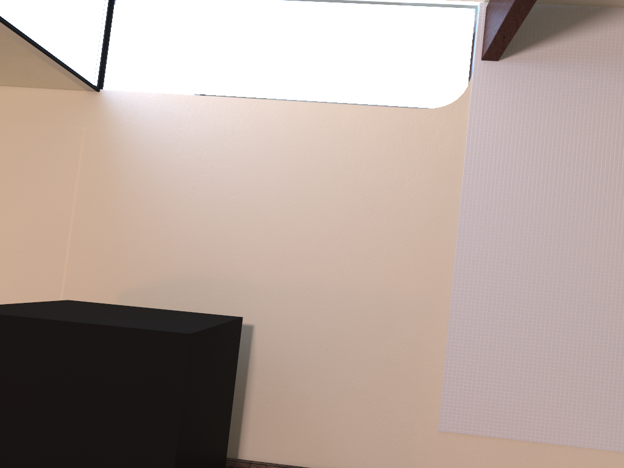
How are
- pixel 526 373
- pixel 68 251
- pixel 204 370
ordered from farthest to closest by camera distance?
pixel 68 251
pixel 526 373
pixel 204 370

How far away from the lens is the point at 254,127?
294cm

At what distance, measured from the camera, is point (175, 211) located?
2.93m

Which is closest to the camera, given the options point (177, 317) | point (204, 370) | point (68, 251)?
point (204, 370)

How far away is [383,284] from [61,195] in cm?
184

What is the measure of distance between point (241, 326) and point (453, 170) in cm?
136

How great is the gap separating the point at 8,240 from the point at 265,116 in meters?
1.59

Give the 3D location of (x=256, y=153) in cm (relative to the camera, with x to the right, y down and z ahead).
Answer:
(-30, -55, 292)

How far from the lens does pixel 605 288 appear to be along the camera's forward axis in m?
2.71

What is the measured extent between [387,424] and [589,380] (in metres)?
1.04

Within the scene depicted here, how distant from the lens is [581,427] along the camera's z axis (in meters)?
2.71

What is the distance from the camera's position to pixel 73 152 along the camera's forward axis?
3013 millimetres

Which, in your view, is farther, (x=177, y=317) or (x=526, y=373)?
(x=526, y=373)

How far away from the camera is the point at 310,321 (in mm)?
2840

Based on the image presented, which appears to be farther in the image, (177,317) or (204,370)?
(177,317)

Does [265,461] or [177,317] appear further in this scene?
[265,461]

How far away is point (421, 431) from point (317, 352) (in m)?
0.67

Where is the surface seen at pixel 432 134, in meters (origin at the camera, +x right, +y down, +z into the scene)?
(0.64, -0.64, 2.85)

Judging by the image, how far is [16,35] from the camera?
2.35 m

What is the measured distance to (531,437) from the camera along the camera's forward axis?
273 centimetres

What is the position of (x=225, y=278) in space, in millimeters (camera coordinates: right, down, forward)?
(-464, 124, 2888)

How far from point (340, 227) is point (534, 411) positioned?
135cm

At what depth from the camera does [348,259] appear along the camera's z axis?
9.31 feet
